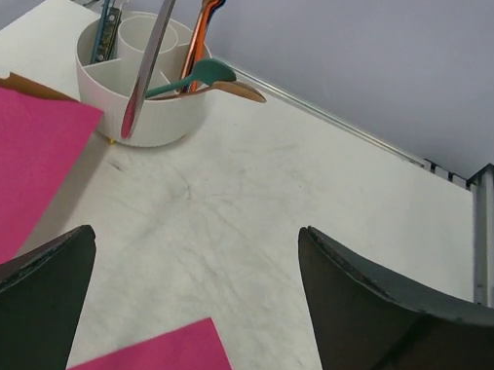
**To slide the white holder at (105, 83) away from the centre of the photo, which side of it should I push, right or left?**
right

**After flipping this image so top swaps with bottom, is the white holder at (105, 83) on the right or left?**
left

